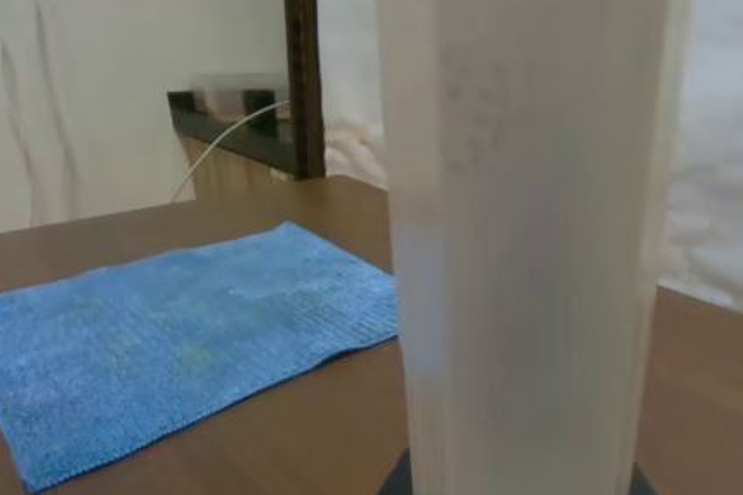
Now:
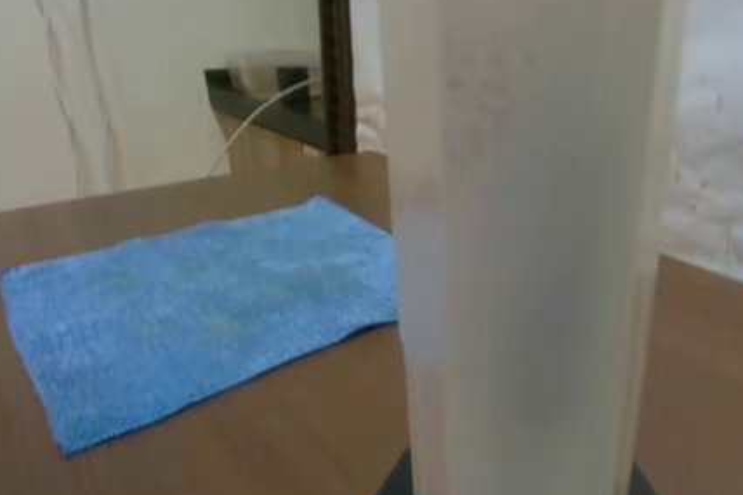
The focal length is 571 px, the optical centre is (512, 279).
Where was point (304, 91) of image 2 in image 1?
[271, 114]
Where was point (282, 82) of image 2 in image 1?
[248, 105]
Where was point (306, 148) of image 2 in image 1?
[273, 172]
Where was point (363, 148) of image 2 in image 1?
[332, 172]
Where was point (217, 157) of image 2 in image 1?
[181, 182]
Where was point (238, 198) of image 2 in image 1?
[205, 225]
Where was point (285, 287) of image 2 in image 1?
[256, 315]
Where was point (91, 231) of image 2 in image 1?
[51, 260]
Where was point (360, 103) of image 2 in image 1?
[328, 127]
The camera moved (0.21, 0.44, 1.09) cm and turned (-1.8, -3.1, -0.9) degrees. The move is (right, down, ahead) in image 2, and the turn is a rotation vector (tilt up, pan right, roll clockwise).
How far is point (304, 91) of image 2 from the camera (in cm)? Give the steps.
Match in image 1: (271, 114)
Lens distortion: small
Without the rotation = (271, 114) rotated by (1.8, 3.1, 0.9) degrees = (307, 95)
Parallax in y = 95 − 91 = 4 px, too small to triangulate
Depth ≈ 102.4 cm
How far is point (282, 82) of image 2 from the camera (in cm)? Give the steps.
Match in image 1: (248, 105)
Lens distortion: small
Without the rotation = (248, 105) rotated by (1.8, 3.1, 0.9) degrees = (285, 86)
Parallax in y = 86 − 82 = 4 px, too small to triangulate
Depth ≈ 105.2 cm
